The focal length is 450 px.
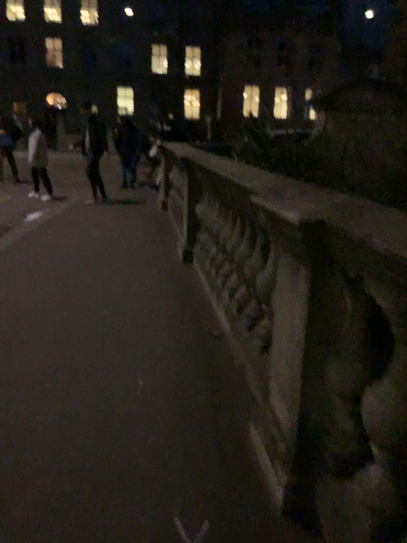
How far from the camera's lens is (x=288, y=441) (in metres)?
1.66

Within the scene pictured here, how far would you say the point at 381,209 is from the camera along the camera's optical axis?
4.45 feet

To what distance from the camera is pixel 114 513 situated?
160cm

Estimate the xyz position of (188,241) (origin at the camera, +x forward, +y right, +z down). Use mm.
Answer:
(4609, -142, -240)

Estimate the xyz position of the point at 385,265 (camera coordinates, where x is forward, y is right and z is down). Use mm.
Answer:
(1090, 439, -1)

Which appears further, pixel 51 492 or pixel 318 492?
pixel 51 492

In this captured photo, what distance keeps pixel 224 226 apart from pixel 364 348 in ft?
6.72

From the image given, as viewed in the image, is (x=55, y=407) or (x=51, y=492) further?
(x=55, y=407)

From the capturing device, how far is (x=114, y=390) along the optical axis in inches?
93.7

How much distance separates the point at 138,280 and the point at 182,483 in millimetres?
2520

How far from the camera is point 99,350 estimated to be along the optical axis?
111 inches

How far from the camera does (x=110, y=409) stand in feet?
7.27

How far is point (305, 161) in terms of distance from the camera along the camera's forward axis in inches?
139

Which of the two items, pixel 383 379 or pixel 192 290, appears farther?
pixel 192 290

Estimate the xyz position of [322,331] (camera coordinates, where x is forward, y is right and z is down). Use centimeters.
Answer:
(147, 39, 21)

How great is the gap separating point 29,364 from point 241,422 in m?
1.30

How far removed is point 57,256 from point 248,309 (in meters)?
2.86

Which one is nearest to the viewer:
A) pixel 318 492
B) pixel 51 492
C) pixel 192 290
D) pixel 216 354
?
pixel 318 492

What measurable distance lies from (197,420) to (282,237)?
1070mm

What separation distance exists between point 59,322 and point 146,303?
0.69 meters

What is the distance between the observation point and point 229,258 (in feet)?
10.5

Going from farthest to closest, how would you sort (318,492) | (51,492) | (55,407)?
(55,407) → (51,492) → (318,492)

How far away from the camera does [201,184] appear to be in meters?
4.09
